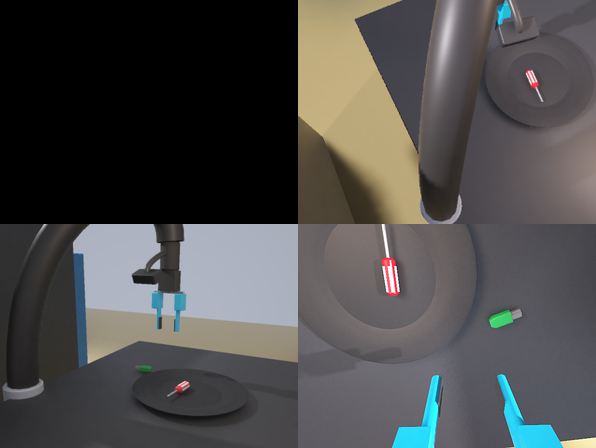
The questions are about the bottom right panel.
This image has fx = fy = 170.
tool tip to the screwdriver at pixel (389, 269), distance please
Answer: about 172 millimeters
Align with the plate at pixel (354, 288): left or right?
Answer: left
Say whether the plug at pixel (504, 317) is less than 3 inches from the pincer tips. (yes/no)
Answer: no
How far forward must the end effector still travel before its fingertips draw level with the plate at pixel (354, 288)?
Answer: about 125 millimeters
